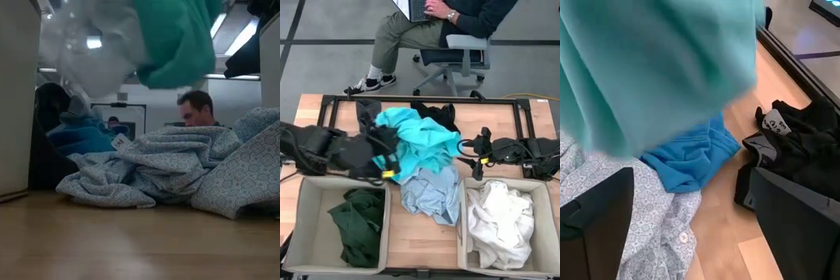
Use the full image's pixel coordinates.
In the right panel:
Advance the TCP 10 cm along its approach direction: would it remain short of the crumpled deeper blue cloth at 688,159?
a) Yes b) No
a
